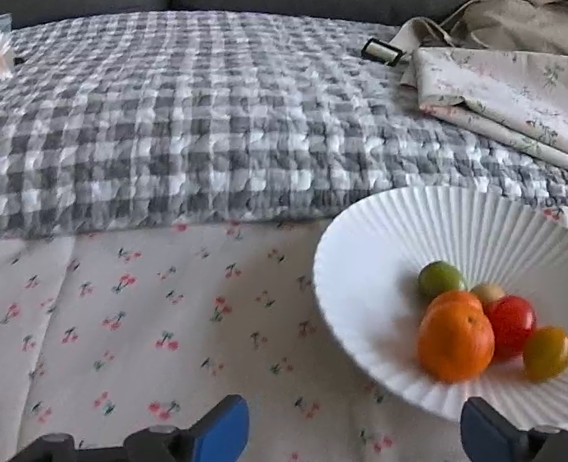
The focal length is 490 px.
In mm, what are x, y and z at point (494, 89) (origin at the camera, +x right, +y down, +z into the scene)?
(228, -165, 500)

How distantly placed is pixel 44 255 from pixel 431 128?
34.6cm

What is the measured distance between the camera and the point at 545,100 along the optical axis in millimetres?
513

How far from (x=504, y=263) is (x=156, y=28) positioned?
585mm

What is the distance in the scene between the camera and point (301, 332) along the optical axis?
0.985 feet

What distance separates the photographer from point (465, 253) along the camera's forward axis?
0.346 metres

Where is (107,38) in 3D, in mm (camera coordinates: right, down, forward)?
(-260, -280, 643)

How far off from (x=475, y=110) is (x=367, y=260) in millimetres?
207

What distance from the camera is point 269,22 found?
721 mm

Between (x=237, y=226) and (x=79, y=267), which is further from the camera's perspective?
(x=237, y=226)

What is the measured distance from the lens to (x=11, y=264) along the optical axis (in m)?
0.346

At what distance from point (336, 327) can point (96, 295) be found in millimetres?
174

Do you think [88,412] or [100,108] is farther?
[100,108]

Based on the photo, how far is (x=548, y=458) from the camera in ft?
0.242

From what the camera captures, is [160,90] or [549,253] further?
[160,90]

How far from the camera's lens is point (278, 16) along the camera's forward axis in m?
0.759

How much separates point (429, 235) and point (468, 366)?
0.135 m

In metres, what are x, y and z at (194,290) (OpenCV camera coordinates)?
(-0.061, 0.039, 0.326)

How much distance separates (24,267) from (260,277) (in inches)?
7.38

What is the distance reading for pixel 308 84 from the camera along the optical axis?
18.63 inches

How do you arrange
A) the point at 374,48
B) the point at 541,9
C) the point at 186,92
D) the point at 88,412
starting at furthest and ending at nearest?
the point at 541,9 > the point at 374,48 > the point at 186,92 > the point at 88,412

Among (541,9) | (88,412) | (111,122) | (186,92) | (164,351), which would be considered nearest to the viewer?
(88,412)

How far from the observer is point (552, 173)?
1.362 feet
